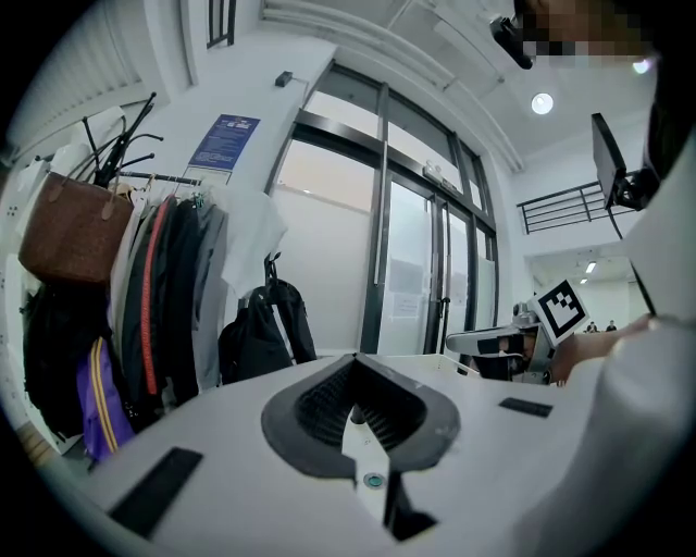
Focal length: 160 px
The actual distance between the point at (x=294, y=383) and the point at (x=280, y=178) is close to 1.5 m.
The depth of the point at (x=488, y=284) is 2.3 m.
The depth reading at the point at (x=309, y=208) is 1.2 m.
